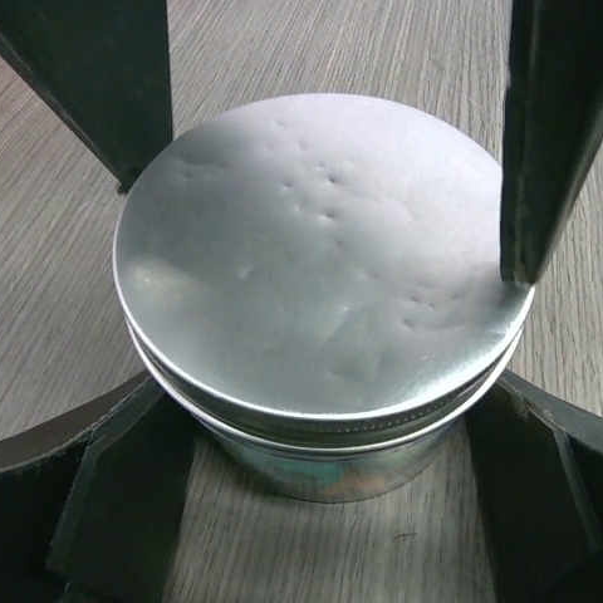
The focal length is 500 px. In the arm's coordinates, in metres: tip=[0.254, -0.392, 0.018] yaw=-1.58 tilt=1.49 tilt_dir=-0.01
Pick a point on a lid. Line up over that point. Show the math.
Lid: at (307, 258)
Where the gripper would land: (334, 364)
Offset right in the picture ≈ -0.002 m
Offset up in the picture ≈ -0.011 m (measured parallel to the ground, though from here the point appears above the landing spot)
Picture right, in the arm's axes = (cos(yaw), sin(yaw)) = (cos(-1.58), sin(-1.58)) = (-0.009, -1.000)
Picture up, in the arm's axes = (-sin(yaw), cos(yaw)) = (1.000, -0.009)
Move = offset right × picture right + offset up × picture up = -0.002 × (-0.009, -1.000) + (-0.011) × (1.000, -0.009) = (-0.011, 0.002) m
Target = tip + move = (0.254, -0.392) + (-0.011, 0.002) = (0.243, -0.390) m
Length of the move = √((-0.011)² + 0.002²) = 0.011 m
Lined up to begin with (within 0.02 m)? 0.011 < 0.02, so yes
